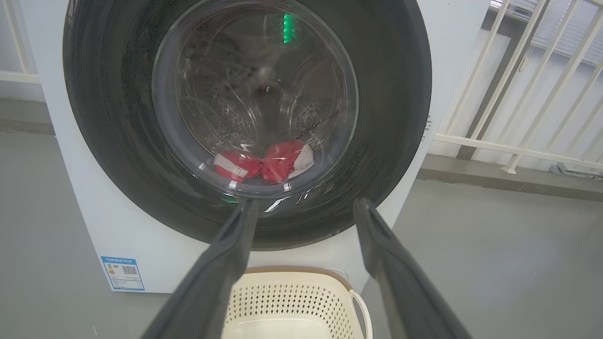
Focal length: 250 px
Report the depth value at the spot at pixel (335, 166). In cm, please. Format: JSON
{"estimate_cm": 42.3}

How much distance separates the camera from the spot at pixel (476, 115), in cm? Format: JSON
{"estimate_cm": 145.0}

How far is the spot at pixel (476, 115) to the spot at pixel (39, 266), in cm? Format: JSON
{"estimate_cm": 201.6}

Estimate the distance between the camera and the spot at pixel (59, 71). In cm, please. Format: JSON
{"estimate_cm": 32.4}

